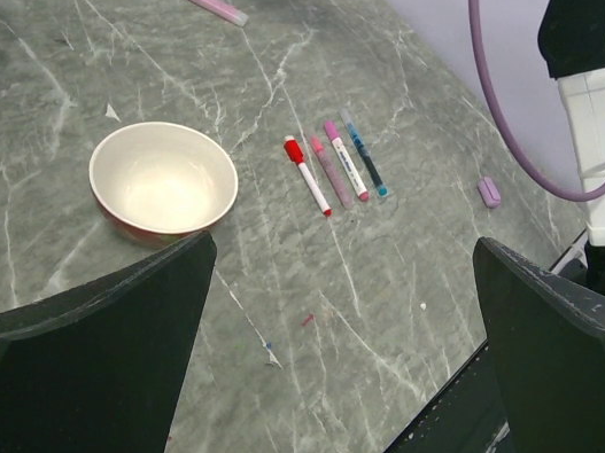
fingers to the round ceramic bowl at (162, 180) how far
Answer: About 32.6 centimeters from the round ceramic bowl.
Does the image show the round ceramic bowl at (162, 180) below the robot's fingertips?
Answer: No.
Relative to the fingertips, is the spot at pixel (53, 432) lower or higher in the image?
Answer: The spot at pixel (53, 432) is lower in the image.
